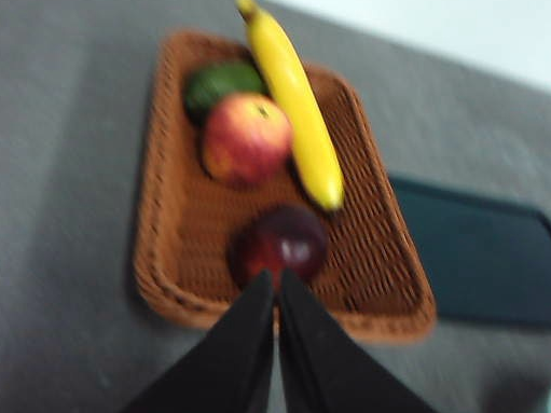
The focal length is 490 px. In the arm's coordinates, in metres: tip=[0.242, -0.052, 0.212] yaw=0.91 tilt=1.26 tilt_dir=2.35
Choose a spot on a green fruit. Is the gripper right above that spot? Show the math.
Green fruit: at (222, 82)
Spot straight below the gripper: below the picture
Error right in the picture: about -0.004 m
Error up in the picture: about 0.281 m
Picture right, in the arm's axes = (cos(yaw), sin(yaw)) = (cos(0.91), sin(0.91)) = (0.614, 0.790)
Picture up, in the arm's axes = (-sin(yaw), cos(yaw)) = (-0.790, 0.614)
Move = error right * picture right + error up * picture up = -0.004 * (0.614, 0.790) + 0.281 * (-0.790, 0.614) = (-0.224, 0.169) m
Target = tip + move = (0.242, -0.052) + (-0.224, 0.169) = (0.018, 0.117) m
Distance to move = sqrt((-0.224)^2 + 0.169^2) = 0.281 m
Lined up (within 0.02 m)? 0.281 >= 0.02, so no
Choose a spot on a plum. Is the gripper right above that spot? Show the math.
Plum: at (281, 244)
Spot straight below the gripper: below the picture
Error right in the picture: about 0.051 m
Error up in the picture: about 0.130 m
Picture right, in the arm's axes = (cos(yaw), sin(yaw)) = (cos(0.91), sin(0.91)) = (0.614, 0.790)
Picture up, in the arm's axes = (-sin(yaw), cos(yaw)) = (-0.790, 0.614)
Move = error right * picture right + error up * picture up = 0.051 * (0.614, 0.790) + 0.130 * (-0.790, 0.614) = (-0.071, 0.120) m
Target = tip + move = (0.242, -0.052) + (-0.071, 0.120) = (0.171, 0.068) m
Distance to move = sqrt((-0.071)^2 + 0.120^2) = 0.139 m
Lined up (within 0.02 m)? 0.139 >= 0.02, so no
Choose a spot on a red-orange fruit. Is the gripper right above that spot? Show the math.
Red-orange fruit: at (245, 137)
Spot straight below the gripper: below the picture
Error right in the picture: about 0.019 m
Error up in the picture: about 0.212 m
Picture right, in the arm's axes = (cos(yaw), sin(yaw)) = (cos(0.91), sin(0.91)) = (0.614, 0.790)
Picture up, in the arm's axes = (-sin(yaw), cos(yaw)) = (-0.790, 0.614)
Move = error right * picture right + error up * picture up = 0.019 * (0.614, 0.790) + 0.212 * (-0.790, 0.614) = (-0.156, 0.145) m
Target = tip + move = (0.242, -0.052) + (-0.156, 0.145) = (0.086, 0.093) m
Distance to move = sqrt((-0.156)^2 + 0.145^2) = 0.213 m
Lined up (within 0.02 m)? 0.213 >= 0.02, so no
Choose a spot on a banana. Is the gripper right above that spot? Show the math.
Banana: at (292, 100)
Spot straight below the gripper: below the picture
Error right in the picture: about 0.058 m
Error up in the picture: about 0.284 m
Picture right, in the arm's axes = (cos(yaw), sin(yaw)) = (cos(0.91), sin(0.91)) = (0.614, 0.790)
Picture up, in the arm's axes = (-sin(yaw), cos(yaw)) = (-0.790, 0.614)
Move = error right * picture right + error up * picture up = 0.058 * (0.614, 0.790) + 0.284 * (-0.790, 0.614) = (-0.189, 0.220) m
Target = tip + move = (0.242, -0.052) + (-0.189, 0.220) = (0.053, 0.168) m
Distance to move = sqrt((-0.189)^2 + 0.220^2) = 0.290 m
Lined up (within 0.02 m)? 0.290 >= 0.02, so no
